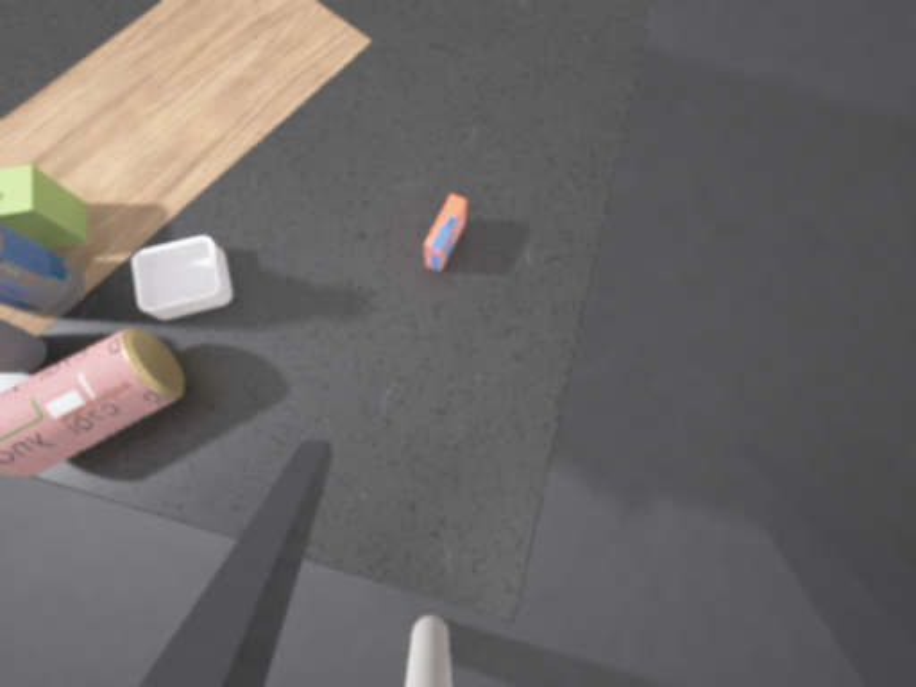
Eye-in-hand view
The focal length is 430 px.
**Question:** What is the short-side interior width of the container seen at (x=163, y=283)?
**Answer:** About 2 inches

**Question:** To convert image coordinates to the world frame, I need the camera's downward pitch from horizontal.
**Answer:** About 76 deg

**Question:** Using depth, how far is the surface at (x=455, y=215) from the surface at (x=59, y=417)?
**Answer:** About 13 inches

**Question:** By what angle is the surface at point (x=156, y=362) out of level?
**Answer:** About 90 deg

